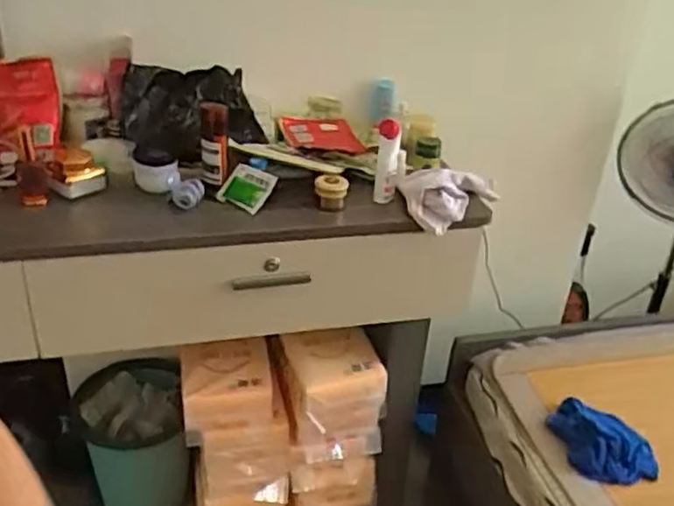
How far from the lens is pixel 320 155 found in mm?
1179

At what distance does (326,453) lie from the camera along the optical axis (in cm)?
128.8

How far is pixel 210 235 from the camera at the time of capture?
3.248 feet

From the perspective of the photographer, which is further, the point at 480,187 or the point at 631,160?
the point at 631,160

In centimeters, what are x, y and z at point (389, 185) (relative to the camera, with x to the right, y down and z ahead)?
(8.6, -11.0, 112.1)

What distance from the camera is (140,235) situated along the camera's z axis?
98.2 centimetres

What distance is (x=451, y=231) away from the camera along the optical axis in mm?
1100

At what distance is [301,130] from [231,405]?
50.8 cm

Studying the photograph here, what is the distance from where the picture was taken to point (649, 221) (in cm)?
168.9

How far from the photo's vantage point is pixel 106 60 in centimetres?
110.5

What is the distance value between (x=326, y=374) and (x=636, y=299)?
3.290 feet

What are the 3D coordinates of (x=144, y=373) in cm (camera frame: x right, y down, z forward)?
(-41.3, 25.9, 148.7)

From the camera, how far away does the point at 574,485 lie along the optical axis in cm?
114.9

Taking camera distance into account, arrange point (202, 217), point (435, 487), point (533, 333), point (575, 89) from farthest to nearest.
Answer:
point (435, 487) > point (533, 333) > point (575, 89) > point (202, 217)

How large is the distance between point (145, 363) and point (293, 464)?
15.53 inches

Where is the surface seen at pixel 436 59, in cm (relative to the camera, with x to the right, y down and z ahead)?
(16.0, -31.0, 111.1)

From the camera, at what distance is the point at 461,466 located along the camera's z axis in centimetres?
179.5

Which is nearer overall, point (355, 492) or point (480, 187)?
point (480, 187)

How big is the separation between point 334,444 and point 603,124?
85.9 centimetres

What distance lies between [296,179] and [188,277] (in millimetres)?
235

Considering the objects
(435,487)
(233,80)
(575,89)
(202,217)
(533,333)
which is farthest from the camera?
(435,487)

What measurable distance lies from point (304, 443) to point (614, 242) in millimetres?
984

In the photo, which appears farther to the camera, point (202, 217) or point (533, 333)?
point (533, 333)
